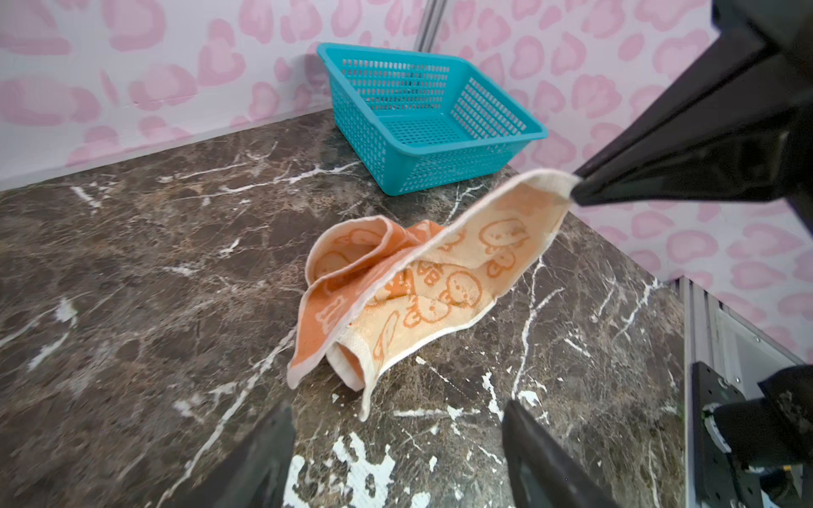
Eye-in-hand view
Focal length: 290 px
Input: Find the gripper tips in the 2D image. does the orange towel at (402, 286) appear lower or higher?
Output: higher
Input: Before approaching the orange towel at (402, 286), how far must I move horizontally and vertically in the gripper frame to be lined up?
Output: right by 0.010 metres / down by 0.069 metres
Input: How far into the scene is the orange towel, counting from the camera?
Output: about 0.287 metres
